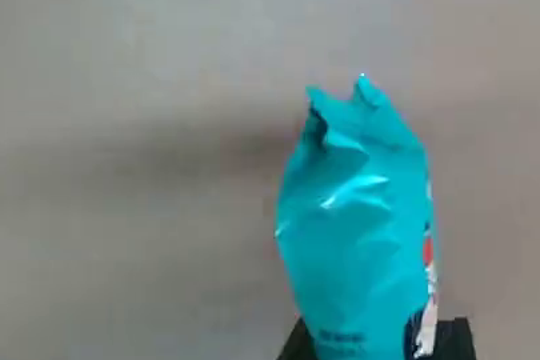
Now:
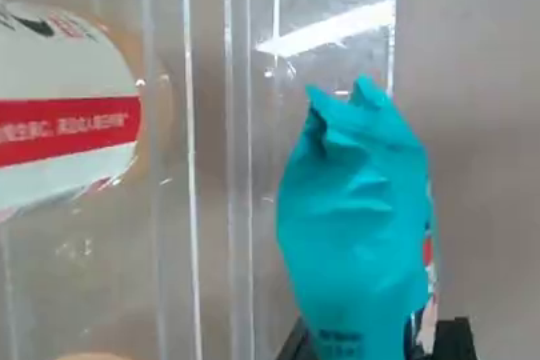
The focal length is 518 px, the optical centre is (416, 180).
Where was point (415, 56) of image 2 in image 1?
out of view
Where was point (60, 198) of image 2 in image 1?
out of view
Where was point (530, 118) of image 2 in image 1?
[94, 151]
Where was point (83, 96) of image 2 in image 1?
out of view
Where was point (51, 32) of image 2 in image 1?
out of view
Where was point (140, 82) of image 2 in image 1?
out of view
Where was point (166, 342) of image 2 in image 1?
out of view
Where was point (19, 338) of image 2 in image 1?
out of view
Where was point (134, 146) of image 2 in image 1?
out of view
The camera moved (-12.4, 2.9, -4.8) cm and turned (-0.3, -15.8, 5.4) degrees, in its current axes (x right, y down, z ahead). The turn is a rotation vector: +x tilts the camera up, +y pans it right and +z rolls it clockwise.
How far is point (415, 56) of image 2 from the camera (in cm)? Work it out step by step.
Same point in image 1: out of view, so can't triangulate
Estimated depth ≈ 26.0 cm
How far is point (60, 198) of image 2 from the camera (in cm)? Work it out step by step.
Same point in image 1: out of view, so can't triangulate
Estimated depth ≈ 14.1 cm
